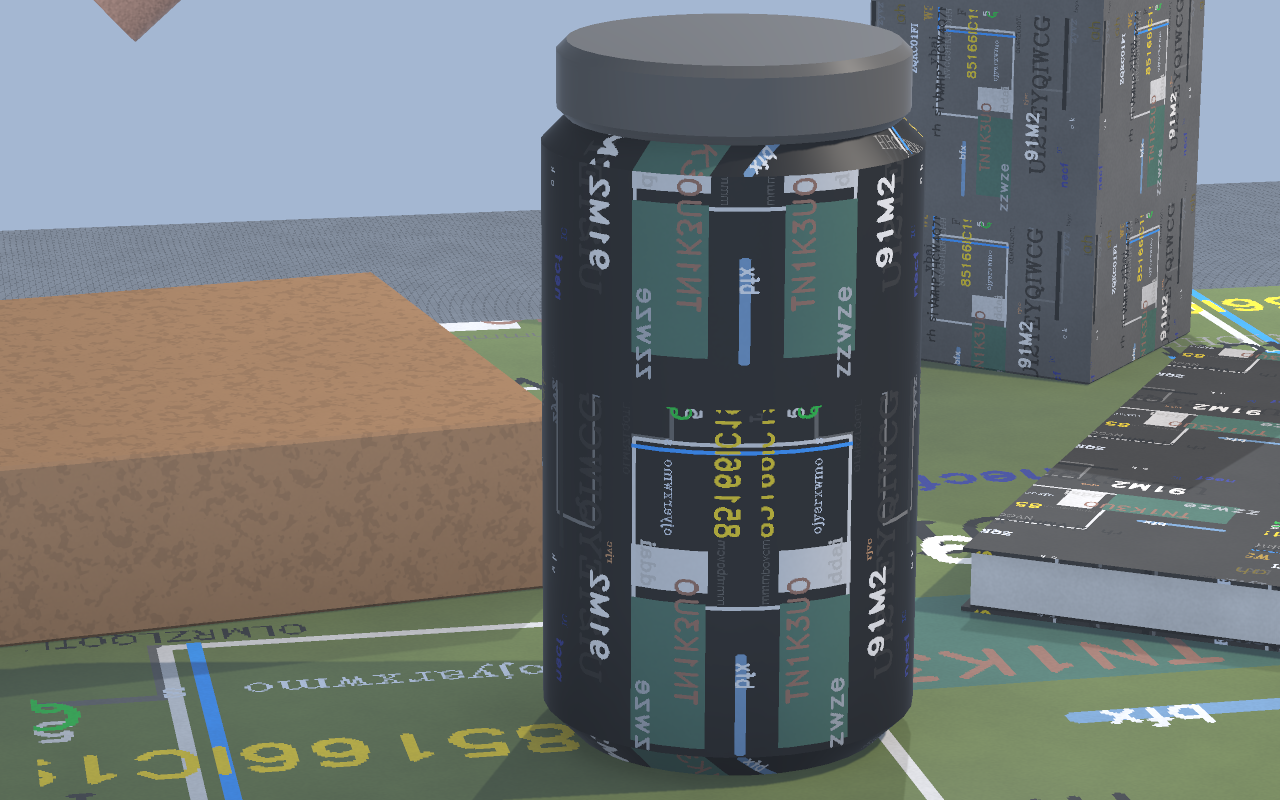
the jar at pixel <731, 389> depth (from camera) (metres):
0.659
the spot at <289, 334> camera depth (metres):
0.865
3D distance between the spot at <557, 717> and the jar at pixel <731, 389> (metres):
0.095
extra camera distance the spot at <399, 514> compared to the spot at <813, 359> (metres):
0.122
